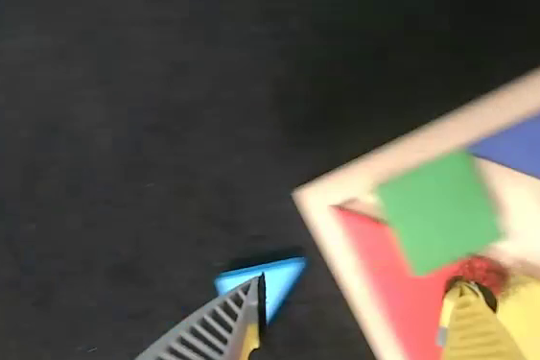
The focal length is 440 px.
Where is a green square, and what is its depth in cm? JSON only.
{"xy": [437, 205], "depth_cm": 15.5}
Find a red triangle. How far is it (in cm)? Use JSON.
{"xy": [410, 297], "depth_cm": 16.4}
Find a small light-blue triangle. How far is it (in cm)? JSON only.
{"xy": [282, 273], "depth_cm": 16.8}
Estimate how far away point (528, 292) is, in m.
0.160
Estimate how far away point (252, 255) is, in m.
0.178
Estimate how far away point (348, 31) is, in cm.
15.8
